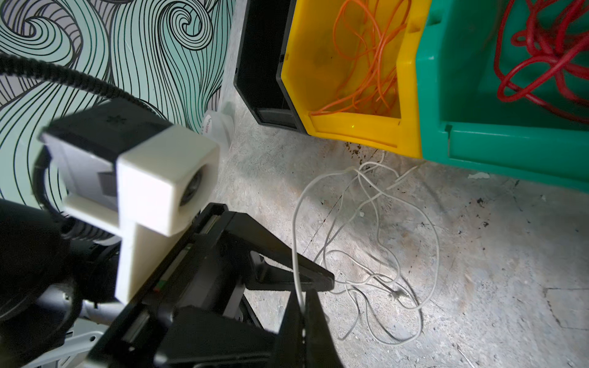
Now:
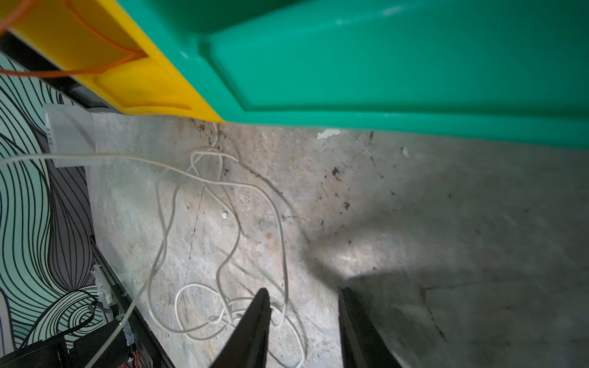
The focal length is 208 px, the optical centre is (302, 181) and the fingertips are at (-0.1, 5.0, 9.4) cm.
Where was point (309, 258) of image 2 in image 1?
[442, 255]
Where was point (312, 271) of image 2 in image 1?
[442, 264]
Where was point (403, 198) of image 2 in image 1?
[537, 226]
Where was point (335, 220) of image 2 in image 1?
[473, 232]
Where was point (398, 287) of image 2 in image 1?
[523, 284]
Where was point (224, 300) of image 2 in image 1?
[342, 276]
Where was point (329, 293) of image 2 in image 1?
[455, 282]
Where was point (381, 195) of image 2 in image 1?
[518, 222]
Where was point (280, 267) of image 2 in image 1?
[410, 259]
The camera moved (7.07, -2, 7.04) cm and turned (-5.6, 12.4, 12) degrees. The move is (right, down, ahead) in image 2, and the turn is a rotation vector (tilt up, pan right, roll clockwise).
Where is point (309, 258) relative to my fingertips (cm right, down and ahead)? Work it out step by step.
Match in image 1: (442, 255)
Lens distortion: small
Without the rotation = (442, 255) rotated by (5.6, -12.4, -12) degrees = (390, 204)
Shift in x = 390 - 309 = 81 px
Pixels from centre = 390 - 302 = 88 px
Depth = (focal length * move right - pixels from centre * move ahead) / shift = (208 * 7.07 - 88 * 7.04) / 81 = (1470.56 - 619.52) / 81 = 851.04 / 81 = 10.5 cm
Right of the camera: about 0.3 cm
Down from the camera: about 3.7 cm
Offset = (right, down, depth) - fingertips = (0.3, 3.7, 10.5) - (-0.1, 5.0, 9.4) = (0.4, -1.3, 1.1) cm
Between the fingers? no
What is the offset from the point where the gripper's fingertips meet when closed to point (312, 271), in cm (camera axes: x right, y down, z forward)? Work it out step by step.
Match in image 1: (442, 264)
Lens distortion: small
Without the rotation = (442, 264) rotated by (5.6, -12.4, -12) degrees = (392, 211)
Shift in x = 392 - 312 = 80 px
Pixels from centre = 392 - 302 = 90 px
Depth = (focal length * move right - pixels from centre * move ahead) / shift = (208 * 7.07 - 90 * 7.04) / 80 = (1470.56 - 633.6) / 80 = 836.96 / 80 = 10.5 cm
Right of the camera: about 0.5 cm
Down from the camera: about 4.2 cm
Offset = (right, down, depth) - fingertips = (0.5, 4.2, 10.5) - (-0.1, 5.0, 9.4) = (0.6, -0.8, 1.1) cm
Between the fingers? maybe
